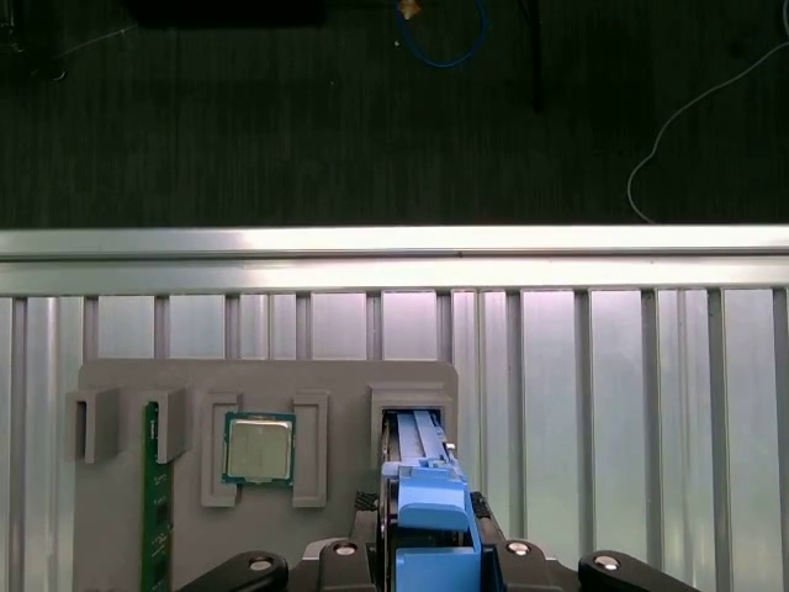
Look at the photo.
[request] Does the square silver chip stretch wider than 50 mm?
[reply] No.
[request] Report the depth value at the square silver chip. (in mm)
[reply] 250
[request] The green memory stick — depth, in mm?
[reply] 243
